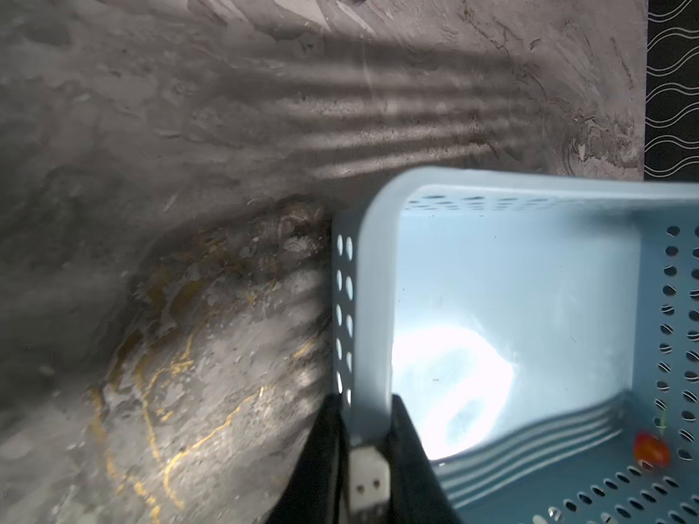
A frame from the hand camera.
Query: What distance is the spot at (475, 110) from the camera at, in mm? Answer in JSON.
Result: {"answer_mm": 201}
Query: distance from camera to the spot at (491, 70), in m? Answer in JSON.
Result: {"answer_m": 0.210}
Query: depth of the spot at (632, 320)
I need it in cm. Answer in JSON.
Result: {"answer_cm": 24.4}
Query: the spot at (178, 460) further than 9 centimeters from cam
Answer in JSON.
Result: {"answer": true}
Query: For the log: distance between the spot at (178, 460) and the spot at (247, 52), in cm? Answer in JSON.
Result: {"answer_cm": 15.4}
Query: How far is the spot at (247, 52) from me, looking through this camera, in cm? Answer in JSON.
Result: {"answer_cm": 12.0}
